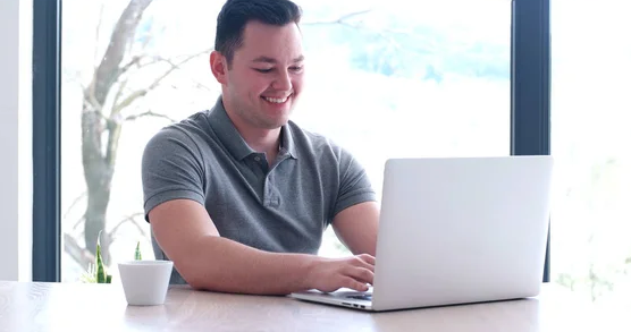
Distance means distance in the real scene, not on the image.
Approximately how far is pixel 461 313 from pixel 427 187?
0.25 metres

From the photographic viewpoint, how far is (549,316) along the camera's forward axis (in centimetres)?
162

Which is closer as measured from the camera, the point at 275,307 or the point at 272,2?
the point at 275,307

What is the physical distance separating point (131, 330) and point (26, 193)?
1946 mm

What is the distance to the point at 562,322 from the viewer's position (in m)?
1.56

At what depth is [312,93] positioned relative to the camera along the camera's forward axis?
3327 millimetres

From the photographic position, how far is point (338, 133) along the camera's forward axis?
3339 mm

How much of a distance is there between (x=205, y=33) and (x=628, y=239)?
5.61ft

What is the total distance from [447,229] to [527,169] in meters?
0.22

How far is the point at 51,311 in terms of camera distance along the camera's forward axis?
63.5 inches

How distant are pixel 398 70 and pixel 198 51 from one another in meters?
0.75

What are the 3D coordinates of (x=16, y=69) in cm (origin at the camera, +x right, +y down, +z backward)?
(-104, -34, -314)

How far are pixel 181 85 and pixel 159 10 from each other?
0.94 ft

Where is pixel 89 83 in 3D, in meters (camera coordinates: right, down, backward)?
(-0.84, -0.31, -3.33)

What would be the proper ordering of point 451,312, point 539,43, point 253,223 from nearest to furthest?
1. point 451,312
2. point 253,223
3. point 539,43

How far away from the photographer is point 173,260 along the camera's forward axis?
200 cm

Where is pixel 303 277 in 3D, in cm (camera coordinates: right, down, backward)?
(-2, 22, -180)

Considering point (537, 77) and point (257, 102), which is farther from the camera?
point (537, 77)

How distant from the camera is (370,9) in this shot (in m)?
3.32

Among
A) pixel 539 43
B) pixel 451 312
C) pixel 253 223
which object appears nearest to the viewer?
pixel 451 312

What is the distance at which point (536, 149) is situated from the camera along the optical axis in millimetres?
3231

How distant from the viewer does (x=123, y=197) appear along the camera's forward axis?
3329 mm

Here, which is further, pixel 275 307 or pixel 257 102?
pixel 257 102
